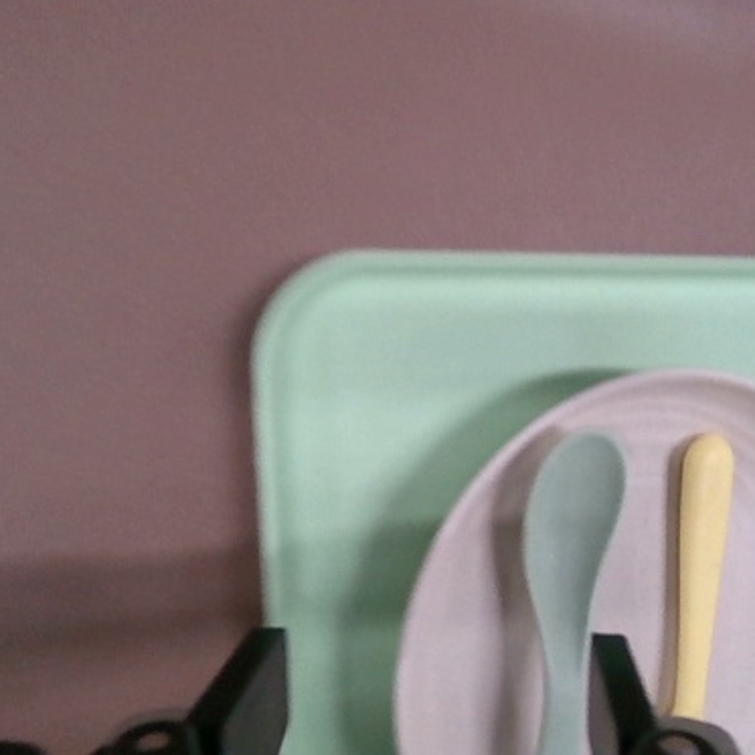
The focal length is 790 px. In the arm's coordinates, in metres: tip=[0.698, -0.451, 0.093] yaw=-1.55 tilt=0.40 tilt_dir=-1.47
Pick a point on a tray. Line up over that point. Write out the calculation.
Tray: pixel (401, 363)
Where the gripper would land: (345, 590)
Offset right in the image ≈ 0.019 m
Offset up in the image ≈ 0.070 m
Image right, in the arm's axes = (cos(yaw), sin(yaw)) = (cos(-1.55), sin(-1.55)) = (0.021, -1.000)
Image up, in the arm's axes = (-sin(yaw), cos(yaw)) = (1.000, 0.021)
Move = offset right * image right + offset up * image up = 0.019 * (0.021, -1.000) + 0.070 * (1.000, 0.021) = (0.070, -0.018) m
Target = tip + move = (0.698, -0.451) + (0.070, -0.018) = (0.768, -0.469) m
Distance to move = sqrt(0.070^2 + (-0.018)^2) = 0.072 m
Lined up to begin with (within 0.02 m)? 0.072 >= 0.02, so no
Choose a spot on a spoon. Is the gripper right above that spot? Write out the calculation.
Spoon: pixel (575, 498)
Where the gripper would land: (345, 590)
Offset right in the image ≈ 0.070 m
Offset up in the image ≈ 0.026 m
Image right, in the arm's axes = (cos(yaw), sin(yaw)) = (cos(-1.55), sin(-1.55)) = (0.021, -1.000)
Image up, in the arm's axes = (-sin(yaw), cos(yaw)) = (1.000, 0.021)
Move = offset right * image right + offset up * image up = 0.070 * (0.021, -1.000) + 0.026 * (1.000, 0.021) = (0.027, -0.069) m
Target = tip + move = (0.698, -0.451) + (0.027, -0.069) = (0.725, -0.520) m
Distance to move = sqrt(0.027^2 + (-0.069)^2) = 0.074 m
Lined up (within 0.02 m)? 0.074 >= 0.02, so no
